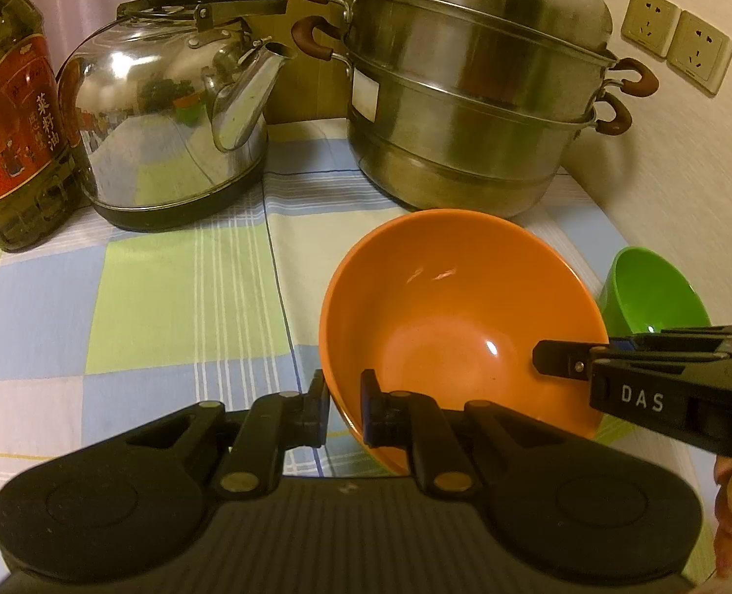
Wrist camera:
Input: Where in the image do you see the orange bowl, and how far from the camera (in centimeters)?
Output: 460,332, 23 cm
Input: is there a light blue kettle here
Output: No
Input: Find the stacked steel steamer pot. Give the pixel, then the depth in centimeters.
Output: 469,117, 27 cm
Input: Estimate the real-world distance between the surface at 344,303 and the surface at 97,428. I need it in centimeters. Roughly is fine. Leave out the unit.
Output: 21
Input: At which pixel can you see a steel kettle, and how far away, in centimeters?
Output: 171,126, 25 cm
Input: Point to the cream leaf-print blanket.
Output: Cream leaf-print blanket not visible
